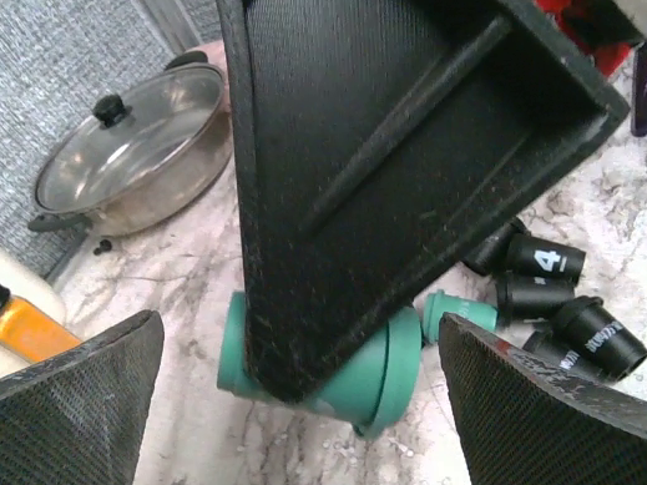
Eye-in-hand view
Q1. In this picture, how far from the camera is the spot at 405,21, in mm? No need to be exact. Write numbers in words.
A1. eighty millimetres

Q2. Measure the straight-line distance from the spot at 188,439 to the spot at 382,464. Give it in mm. No need to be exact. Write numbers in words.
A2. one hundred forty-nine millimetres

Q3. Could you estimate how much farther the spot at 628,321 is from the camera than the spot at 321,256, in mm? No need to be exact. Write numbers in words.
A3. one hundred ninety-nine millimetres

Q4. How far off is the spot at 31,248 from whoever took this picture, in mm? No need to be exact. Write numbers in words.
A4. six hundred twenty-four millimetres

Q5. Which is nearer to us in this shot, the spot at 382,464 or the spot at 186,307?
A5. the spot at 382,464

